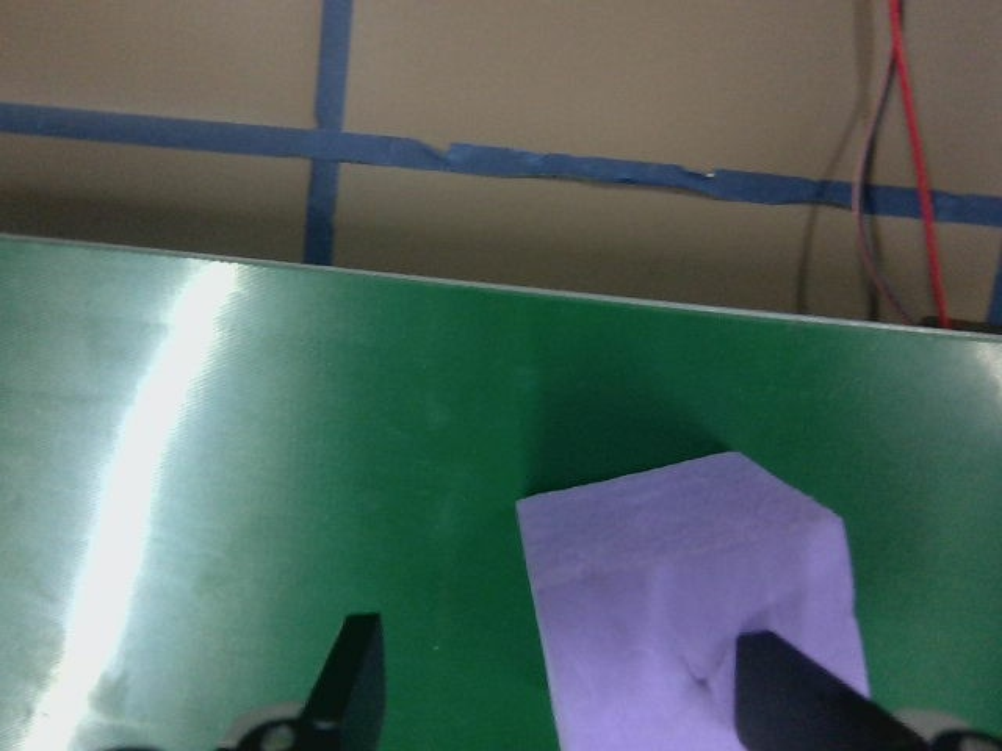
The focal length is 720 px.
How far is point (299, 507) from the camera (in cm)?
19.3
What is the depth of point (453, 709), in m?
0.199
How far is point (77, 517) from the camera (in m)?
0.194
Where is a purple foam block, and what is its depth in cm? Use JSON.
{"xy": [689, 595], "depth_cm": 14.3}
